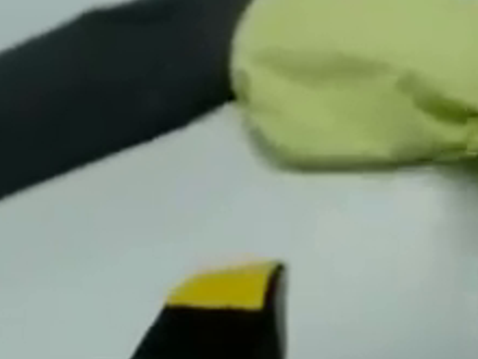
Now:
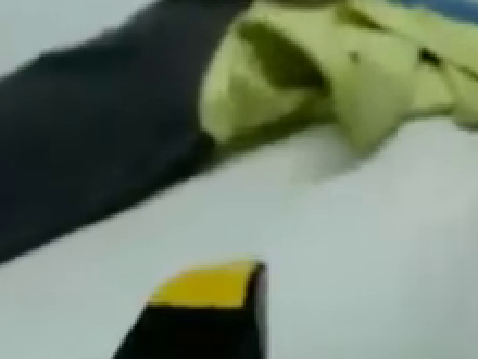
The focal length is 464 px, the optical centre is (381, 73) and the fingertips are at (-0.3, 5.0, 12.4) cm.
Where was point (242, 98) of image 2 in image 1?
[268, 57]
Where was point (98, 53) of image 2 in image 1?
[140, 11]
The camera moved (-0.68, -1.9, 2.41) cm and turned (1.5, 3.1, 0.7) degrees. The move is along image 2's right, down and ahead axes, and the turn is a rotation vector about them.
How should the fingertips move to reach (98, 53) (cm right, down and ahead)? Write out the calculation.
Match in image 1: (140, 11)
Lens distortion: too large to triangulate
Depth by eye ~ 26.5 cm
Right of the camera ~ -18.7 cm
Down from the camera ~ -1.3 cm
Offset = (right, down, depth) - fingertips = (-18.7, -1.3, 26.5) - (-0.3, 5.0, 12.4) = (-18.4, -6.3, 14.1) cm
Would closing now pinch that exact spot? no
